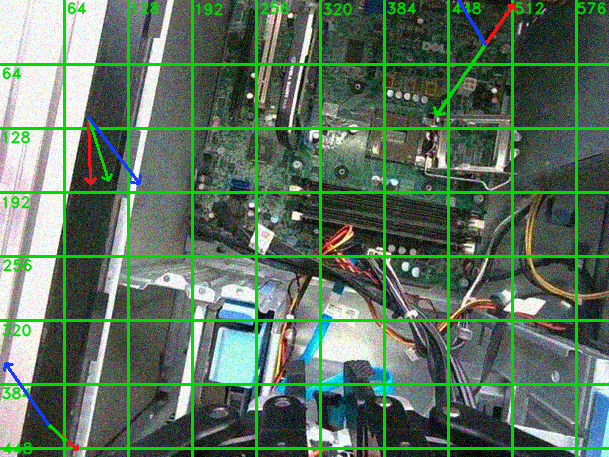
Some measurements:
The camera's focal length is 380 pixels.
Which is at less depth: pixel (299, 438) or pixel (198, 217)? pixel (299, 438)
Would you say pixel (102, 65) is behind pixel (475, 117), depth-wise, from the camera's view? no
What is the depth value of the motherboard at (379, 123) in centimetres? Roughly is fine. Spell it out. thirty-two centimetres
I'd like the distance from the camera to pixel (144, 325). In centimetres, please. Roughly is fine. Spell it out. twenty-eight centimetres
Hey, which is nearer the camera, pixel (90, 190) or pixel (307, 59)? pixel (90, 190)
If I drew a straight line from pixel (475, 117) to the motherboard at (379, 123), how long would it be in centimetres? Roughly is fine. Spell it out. eight centimetres
